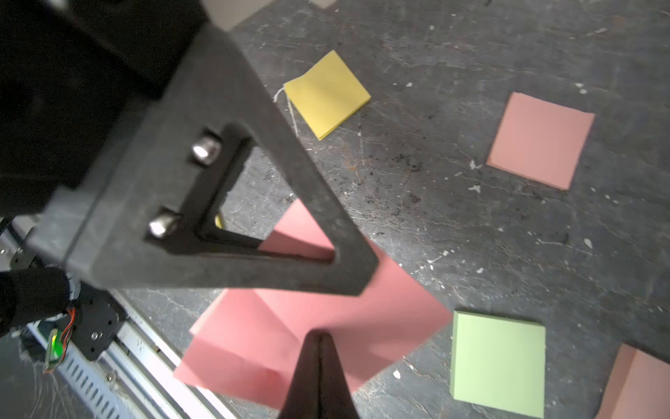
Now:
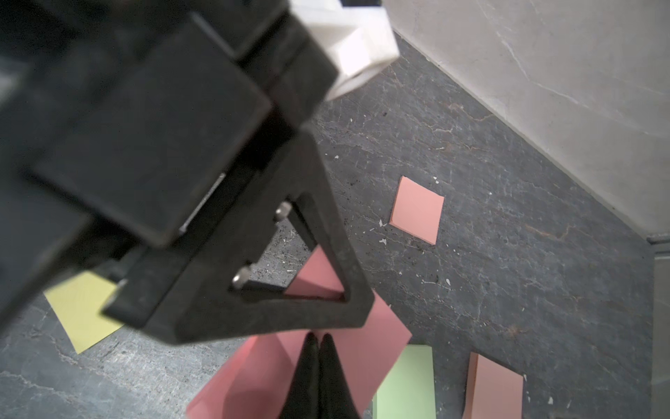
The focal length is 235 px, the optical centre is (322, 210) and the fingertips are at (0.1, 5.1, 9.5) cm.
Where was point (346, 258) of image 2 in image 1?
[324, 209]
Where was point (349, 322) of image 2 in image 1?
[335, 288]
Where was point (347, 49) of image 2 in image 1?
out of view
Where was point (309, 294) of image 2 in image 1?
[287, 250]
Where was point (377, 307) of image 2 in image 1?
[385, 273]
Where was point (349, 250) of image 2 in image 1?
[329, 198]
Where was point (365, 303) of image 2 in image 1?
[361, 267]
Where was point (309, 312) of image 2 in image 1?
[272, 271]
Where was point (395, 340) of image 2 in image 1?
[420, 316]
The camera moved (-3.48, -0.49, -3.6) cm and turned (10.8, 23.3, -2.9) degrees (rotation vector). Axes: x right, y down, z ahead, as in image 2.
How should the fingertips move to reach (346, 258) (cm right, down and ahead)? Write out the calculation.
In image 1: (324, 209)
Lens distortion: small
With the camera's turn undone = (324, 209) rotated by (-10.8, -23.3, 2.9) degrees = (221, 254)
Shift in x = 221 - 346 = -125 px
Pixels from centre = 221 - 322 = -101 px
Depth = (focal length · move right - pixels from centre · move ahead) / shift = (235 · (-3.48) - (-101) · (-3.6)) / (-125) = (-817.8 - 363.6) / (-125) = -1181.4 / (-125) = 9.5 cm
Right of the camera = (x - centre x) · depth / focal length = (346 - 322) · 9.5 / 235 = 1.0 cm
Down from the camera = (y - centre y) · depth / focal length = (258 - 210) · 9.5 / 235 = 1.9 cm
From the fingertips = (right, down, depth) - fingertips = (1.0, 1.9, 9.5) - (0.1, 5.1, 9.5) = (0.9, -3.2, 0.0) cm
Is that point where the fingertips would close? no
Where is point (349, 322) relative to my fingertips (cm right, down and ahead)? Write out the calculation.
In image 1: (335, 288)
Lens distortion: small
With the camera's turn undone = (335, 288) rotated by (-10.8, -23.3, 2.9) degrees = (226, 347)
Shift in x = 226 - 349 = -123 px
Pixels from centre = 226 - 322 = -96 px
Depth = (focal length · move right - pixels from centre · move ahead) / shift = (235 · (-3.48) - (-96) · (-3.6)) / (-123) = (-817.8 - 345.6) / (-123) = -1163.4 / (-123) = 9.5 cm
Right of the camera ≈ 1.1 cm
Down from the camera ≈ 4.2 cm
From the fingertips = (right, down, depth) - fingertips = (1.1, 4.2, 9.5) - (0.1, 5.1, 9.5) = (1.0, -0.9, 0.0) cm
Is that point where the fingertips would close? yes
